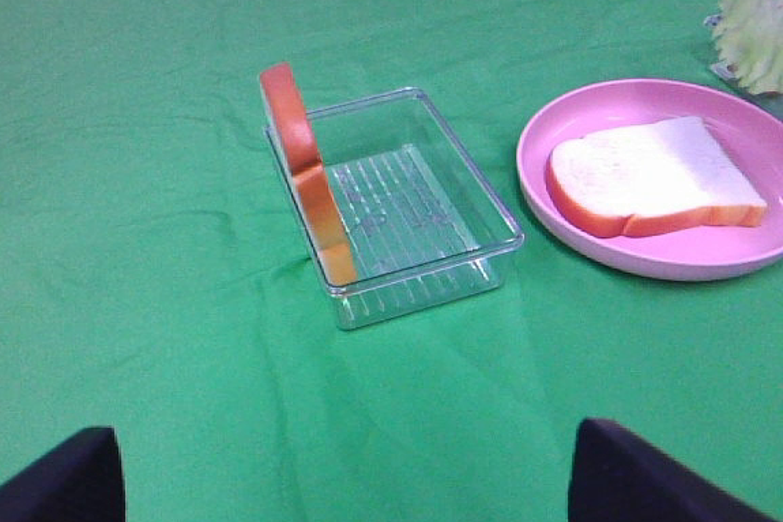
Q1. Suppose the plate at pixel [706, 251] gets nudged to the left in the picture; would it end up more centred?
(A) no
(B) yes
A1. (B)

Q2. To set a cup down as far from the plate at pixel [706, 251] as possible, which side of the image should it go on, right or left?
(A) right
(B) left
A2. (B)

